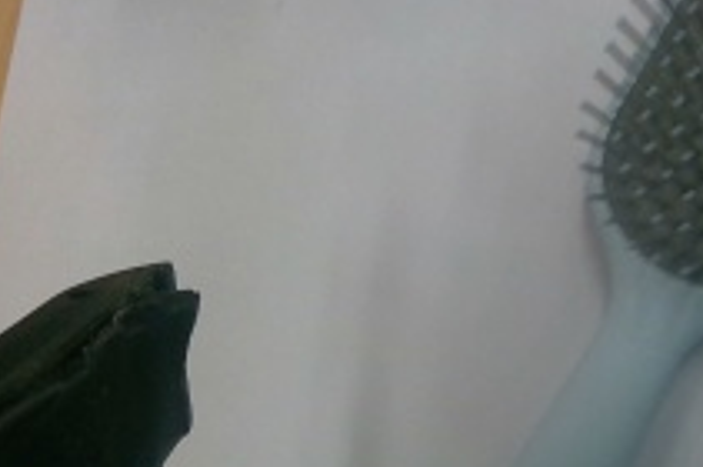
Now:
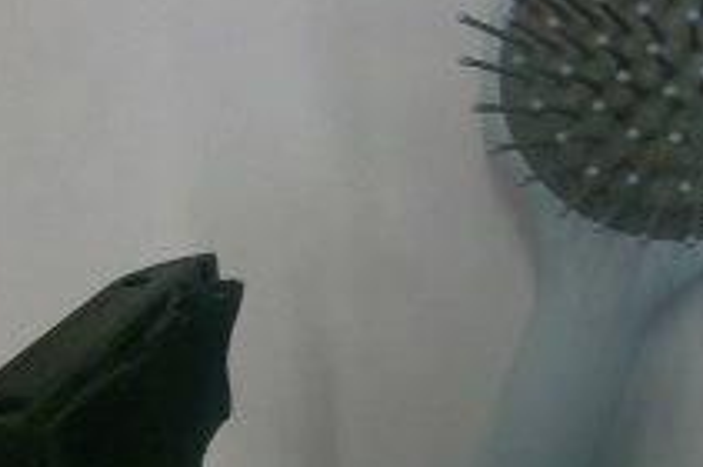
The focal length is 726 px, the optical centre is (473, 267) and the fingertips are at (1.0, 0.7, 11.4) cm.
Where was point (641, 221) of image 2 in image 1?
[690, 267]
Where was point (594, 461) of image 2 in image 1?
out of view
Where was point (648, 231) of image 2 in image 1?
[694, 276]
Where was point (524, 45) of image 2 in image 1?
[623, 129]
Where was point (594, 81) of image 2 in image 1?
[668, 158]
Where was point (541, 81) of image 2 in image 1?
[631, 153]
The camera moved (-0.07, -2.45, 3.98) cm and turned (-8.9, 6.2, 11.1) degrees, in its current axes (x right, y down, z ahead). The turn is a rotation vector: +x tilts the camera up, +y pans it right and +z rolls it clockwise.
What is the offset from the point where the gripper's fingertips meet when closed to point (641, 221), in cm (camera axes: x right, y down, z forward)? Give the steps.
In image 1: (690, 267)
Lens distortion: small
Without the rotation = (690, 267) rotated by (8.9, -6.2, -11.1) degrees = (595, 121)
Shift in y = 121 − 221 = -100 px
Pixels from centre = 121 − 267 = -146 px
Depth = (focal length × move down − pixels from centre × move ahead) ÷ shift = (726 × (-2.45) − (-146) × 3.98) ÷ (-100) = (-1778.7 − (-581.08)) ÷ (-100) = -1197.62 ÷ (-100) = 12.0 cm
Right of the camera = (x − centre x) × depth ÷ focal length = (641 − 473) × 12.0 ÷ 726 = 2.8 cm
Down from the camera = (y − centre y) × depth ÷ focal length = (221 − 267) × 12.0 ÷ 726 = -0.8 cm
Offset = (right, down, depth) − fingertips = (2.8, -0.8, 12.0) − (1.0, 0.7, 11.4) = (1.8, -1.5, 0.6) cm
Between the fingers? maybe
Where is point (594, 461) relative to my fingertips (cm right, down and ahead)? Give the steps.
In image 1: out of view, so can't triangulate
Depth ≈ 13.4 cm
Right of the camera = (x − centre x) × depth ÷ focal length = (594 − 473) × 13.4 ÷ 726 = 2.2 cm
Down from the camera = (y − centre y) × depth ÷ focal length = (461 − 267) × 13.4 ÷ 726 = 3.6 cm
Offset = (right, down, depth) − fingertips = (2.2, 3.6, 13.4) − (1.0, 0.7, 11.4) = (1.2, 2.9, 2.0) cm
Between the fingers? no
